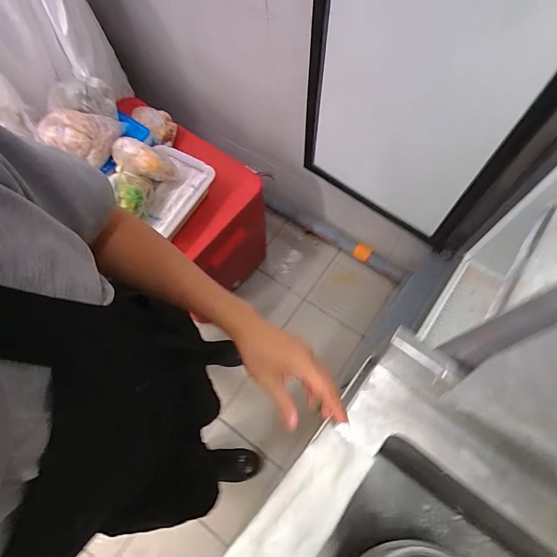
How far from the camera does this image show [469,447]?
0.56 meters

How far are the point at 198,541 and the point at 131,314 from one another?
1.07 m

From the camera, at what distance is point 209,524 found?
1.24 meters

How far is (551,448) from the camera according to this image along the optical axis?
16.40 inches

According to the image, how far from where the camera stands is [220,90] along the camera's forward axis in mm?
1535

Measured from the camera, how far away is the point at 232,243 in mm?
1164

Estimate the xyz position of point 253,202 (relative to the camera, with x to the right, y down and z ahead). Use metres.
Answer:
(-0.081, -0.243, 1.114)

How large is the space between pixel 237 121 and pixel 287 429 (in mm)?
1369

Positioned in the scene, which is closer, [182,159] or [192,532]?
[182,159]

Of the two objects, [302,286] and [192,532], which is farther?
[302,286]

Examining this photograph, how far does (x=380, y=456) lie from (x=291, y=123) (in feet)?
4.42

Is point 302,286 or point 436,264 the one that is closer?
point 436,264

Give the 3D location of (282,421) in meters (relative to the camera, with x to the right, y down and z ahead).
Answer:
(0.015, 0.551, 1.340)

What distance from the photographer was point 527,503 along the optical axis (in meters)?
0.52

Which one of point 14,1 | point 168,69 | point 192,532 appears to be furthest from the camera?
point 168,69

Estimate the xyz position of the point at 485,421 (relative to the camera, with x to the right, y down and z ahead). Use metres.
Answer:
(0.275, 0.190, 0.461)

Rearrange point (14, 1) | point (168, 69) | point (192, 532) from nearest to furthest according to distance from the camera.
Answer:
point (14, 1)
point (192, 532)
point (168, 69)

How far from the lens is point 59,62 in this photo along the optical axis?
40.07 inches

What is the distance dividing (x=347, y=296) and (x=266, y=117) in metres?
0.89

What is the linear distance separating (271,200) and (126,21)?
2.979ft

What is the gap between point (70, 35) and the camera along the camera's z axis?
967 millimetres

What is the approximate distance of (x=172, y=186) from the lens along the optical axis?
100.4 cm

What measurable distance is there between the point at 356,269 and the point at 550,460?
1149 millimetres
